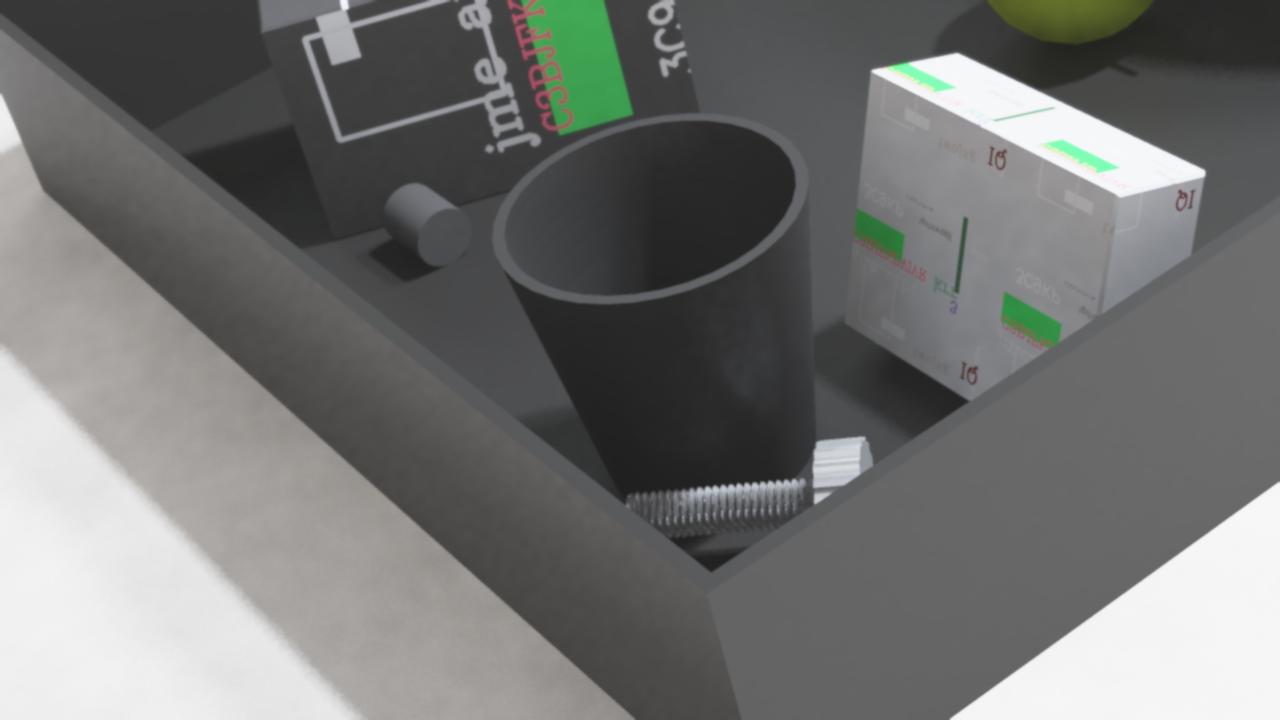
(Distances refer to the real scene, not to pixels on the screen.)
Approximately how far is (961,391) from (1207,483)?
0.072m

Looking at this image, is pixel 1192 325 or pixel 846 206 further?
pixel 846 206

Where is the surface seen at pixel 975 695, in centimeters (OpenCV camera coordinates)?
(7.5, 7.5, 55.5)

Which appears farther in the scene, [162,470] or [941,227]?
[162,470]

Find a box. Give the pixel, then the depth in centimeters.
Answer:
[1001,220], 59.4 centimeters

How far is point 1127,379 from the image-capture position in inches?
21.28

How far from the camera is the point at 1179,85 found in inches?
28.49

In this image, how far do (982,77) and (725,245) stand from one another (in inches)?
3.03

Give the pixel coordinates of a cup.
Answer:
(691, 345)

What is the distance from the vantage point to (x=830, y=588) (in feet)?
1.680

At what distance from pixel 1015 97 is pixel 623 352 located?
4.69 inches

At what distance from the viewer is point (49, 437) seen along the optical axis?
0.713 meters

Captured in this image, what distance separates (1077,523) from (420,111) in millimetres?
268

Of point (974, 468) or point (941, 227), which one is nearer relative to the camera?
point (974, 468)

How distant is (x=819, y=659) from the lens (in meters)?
0.519

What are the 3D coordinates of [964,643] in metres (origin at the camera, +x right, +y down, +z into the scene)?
(0.071, 0.062, 0.545)

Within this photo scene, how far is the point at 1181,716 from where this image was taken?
0.540 metres

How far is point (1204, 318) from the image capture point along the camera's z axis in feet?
1.796

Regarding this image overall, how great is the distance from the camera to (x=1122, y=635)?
1.844ft
